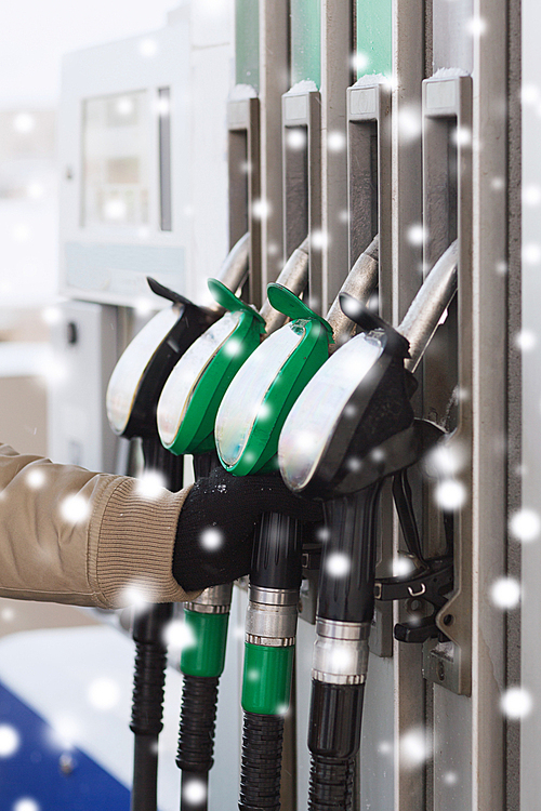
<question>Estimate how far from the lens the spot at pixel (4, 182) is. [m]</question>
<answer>2.78 m</answer>
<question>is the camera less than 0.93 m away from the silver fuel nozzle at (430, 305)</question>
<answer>no</answer>
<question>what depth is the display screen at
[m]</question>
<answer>2.13 m</answer>
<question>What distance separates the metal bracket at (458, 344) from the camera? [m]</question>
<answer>1.26 m</answer>
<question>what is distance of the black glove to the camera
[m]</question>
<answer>1.30 m</answer>
